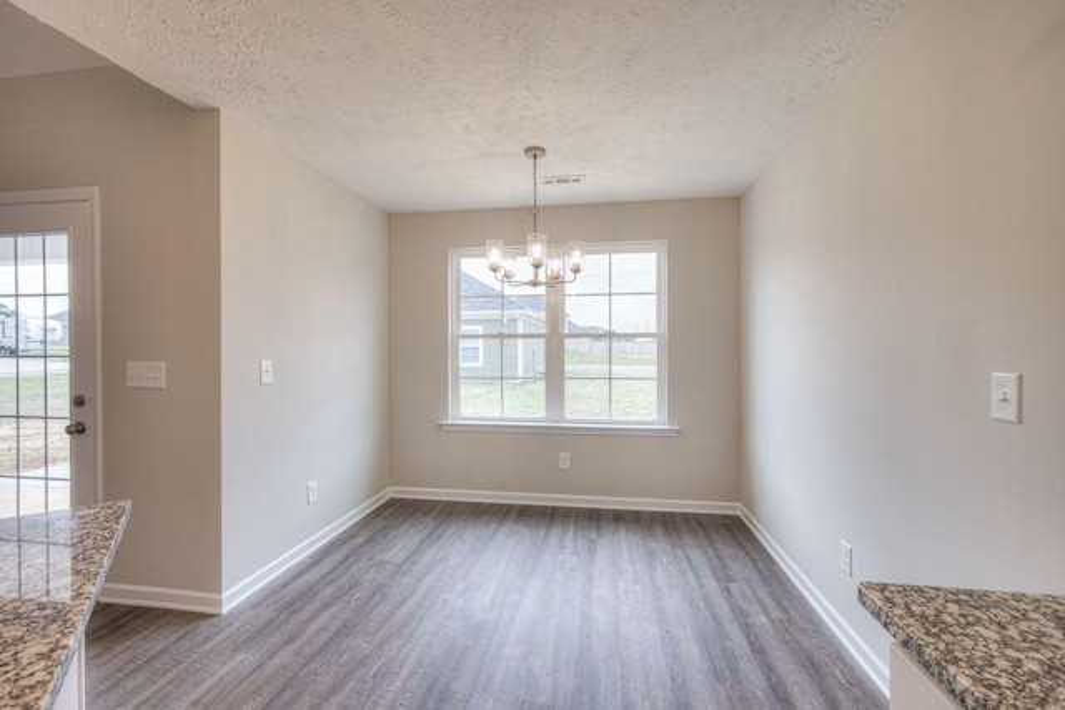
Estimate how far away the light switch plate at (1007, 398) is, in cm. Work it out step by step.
Edge pixels: (1007, 372), (1006, 422)
Physical span ≈ 13.1 cm
Span in pixels = √((1007 − 1006)² + (422 − 372)²) = 50 px
Focal length ≈ 450 px
Distance from the camera = focal length × physical span ÷ span in pixels = 450 × 13.1 ÷ 50 = 117.9 cm
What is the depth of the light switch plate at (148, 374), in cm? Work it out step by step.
Edge pixels: (125, 374), (166, 374)
Physical span ≈ 19.6 cm
Span in pixels = 166 − 125 = 41 px
Distance from the camera = focal length × physical span ÷ span in pixels = 450 × 19.6 ÷ 41 = 215.1 cm
